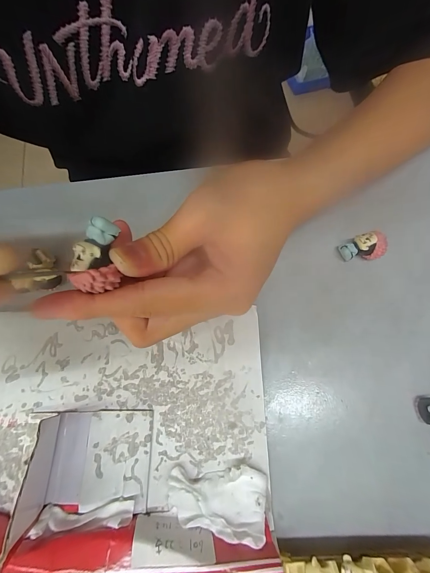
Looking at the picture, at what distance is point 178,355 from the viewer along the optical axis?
0.594 ft

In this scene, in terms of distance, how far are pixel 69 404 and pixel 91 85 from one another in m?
0.26

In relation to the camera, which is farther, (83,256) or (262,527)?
(262,527)

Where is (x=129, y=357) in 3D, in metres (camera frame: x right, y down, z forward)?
(-0.057, 0.048, 0.180)

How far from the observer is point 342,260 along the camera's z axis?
0.664 ft

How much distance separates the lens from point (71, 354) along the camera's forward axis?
182 millimetres

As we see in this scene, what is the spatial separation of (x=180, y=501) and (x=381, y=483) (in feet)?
0.39

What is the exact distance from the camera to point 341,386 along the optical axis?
0.17 m

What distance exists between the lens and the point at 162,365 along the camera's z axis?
0.18 meters

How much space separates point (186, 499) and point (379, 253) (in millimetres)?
195

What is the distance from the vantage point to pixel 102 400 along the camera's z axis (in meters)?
0.17

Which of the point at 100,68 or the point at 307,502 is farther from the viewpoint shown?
the point at 100,68

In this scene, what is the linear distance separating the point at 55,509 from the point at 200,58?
30.7cm

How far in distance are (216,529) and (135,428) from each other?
0.224 ft

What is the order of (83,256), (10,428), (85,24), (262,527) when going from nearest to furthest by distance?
(83,256) < (262,527) < (10,428) < (85,24)

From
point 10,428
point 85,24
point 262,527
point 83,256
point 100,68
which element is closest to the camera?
point 83,256

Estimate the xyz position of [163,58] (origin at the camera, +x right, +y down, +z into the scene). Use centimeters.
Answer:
(-3.9, -17.0, 20.2)

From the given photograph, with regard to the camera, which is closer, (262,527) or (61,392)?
(262,527)

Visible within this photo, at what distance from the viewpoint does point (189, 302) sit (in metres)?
0.11

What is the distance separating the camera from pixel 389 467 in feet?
0.54

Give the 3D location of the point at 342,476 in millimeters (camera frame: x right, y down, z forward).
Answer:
(77, 115, 163)

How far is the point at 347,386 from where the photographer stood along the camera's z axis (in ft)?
0.57

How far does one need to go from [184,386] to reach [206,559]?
8.2 centimetres
